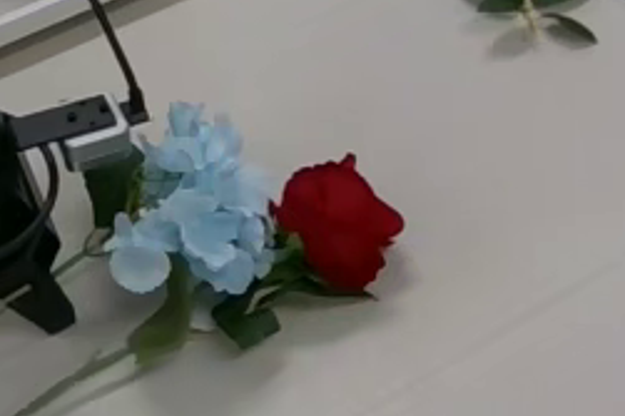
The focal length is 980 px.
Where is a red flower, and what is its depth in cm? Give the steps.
Pixel: (342, 227)
Edges: (299, 170), (380, 272)
Span in pixels = sqrt((380 - 299)^2 + (272 - 170)^2) = 130 px
Real span: about 7.9 cm
Depth = focal length * real span / span in pixels = 980 * 7.9 / 130 = 59.6 cm
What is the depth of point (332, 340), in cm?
58.2
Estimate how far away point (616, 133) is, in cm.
66.0
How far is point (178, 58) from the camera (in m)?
0.814
